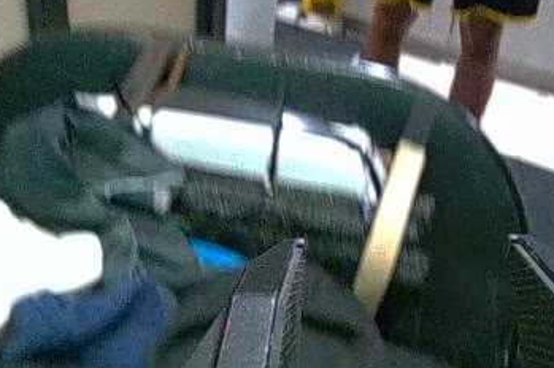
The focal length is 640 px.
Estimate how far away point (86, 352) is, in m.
0.256
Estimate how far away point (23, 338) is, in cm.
23.7
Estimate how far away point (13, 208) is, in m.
0.297
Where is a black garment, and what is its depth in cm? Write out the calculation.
Position in the image: (73, 168)
Edges: (13, 124), (203, 272)
Span in the image = √((203 − 13)² + (272 − 124)²) = 241 px
True span ≈ 11.5 cm
Depth = focal length × true span / span in the image = 640 × 11.5 / 241 = 30.5 cm
